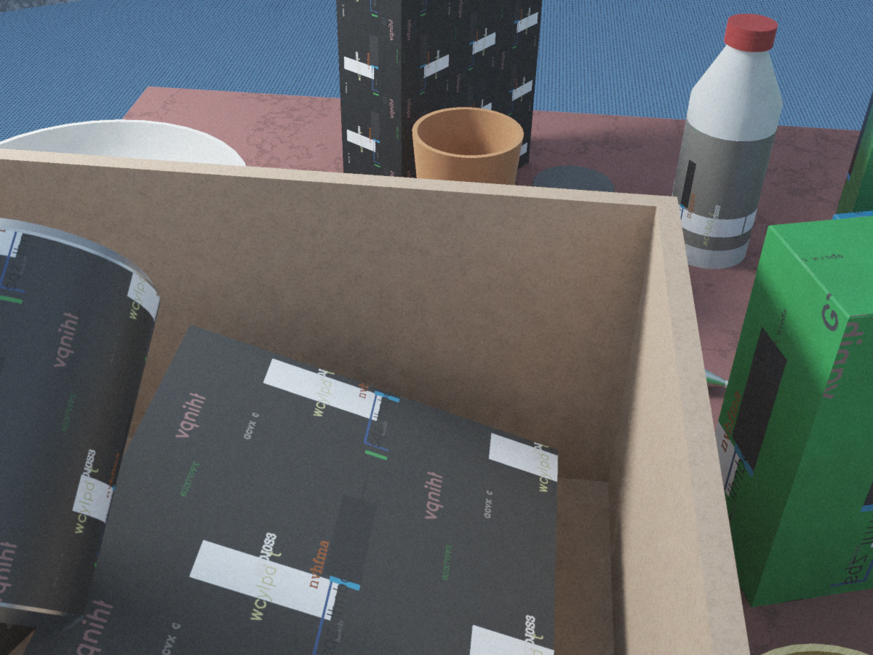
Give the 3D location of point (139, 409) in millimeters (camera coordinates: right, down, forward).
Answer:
(-158, 43, 532)

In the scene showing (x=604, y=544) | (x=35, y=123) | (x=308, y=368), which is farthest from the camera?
(x=35, y=123)

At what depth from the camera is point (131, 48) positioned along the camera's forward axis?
8.288 ft

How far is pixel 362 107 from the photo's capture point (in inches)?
26.37

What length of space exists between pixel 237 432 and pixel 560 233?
16.2 centimetres

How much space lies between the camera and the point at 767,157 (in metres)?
0.653

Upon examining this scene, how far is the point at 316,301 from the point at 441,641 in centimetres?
18.1

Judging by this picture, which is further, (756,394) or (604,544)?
(604,544)

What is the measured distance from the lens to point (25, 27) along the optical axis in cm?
262.4

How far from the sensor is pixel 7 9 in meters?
2.710

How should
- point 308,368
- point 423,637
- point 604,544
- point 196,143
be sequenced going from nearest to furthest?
point 423,637
point 308,368
point 604,544
point 196,143

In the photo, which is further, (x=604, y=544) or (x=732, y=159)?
(x=732, y=159)

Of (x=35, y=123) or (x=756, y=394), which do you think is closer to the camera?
(x=756, y=394)

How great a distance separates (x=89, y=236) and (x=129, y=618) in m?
0.207

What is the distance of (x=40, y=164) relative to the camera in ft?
1.463

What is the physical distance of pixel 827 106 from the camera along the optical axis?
7.648 ft

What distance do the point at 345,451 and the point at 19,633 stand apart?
0.170 m

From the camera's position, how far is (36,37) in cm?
257.1

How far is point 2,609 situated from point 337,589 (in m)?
0.126

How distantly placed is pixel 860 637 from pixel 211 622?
298 mm

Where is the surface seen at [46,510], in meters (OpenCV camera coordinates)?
(-0.107, 0.050, 0.275)

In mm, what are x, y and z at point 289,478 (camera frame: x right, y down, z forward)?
(-57, 59, 390)

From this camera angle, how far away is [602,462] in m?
0.518
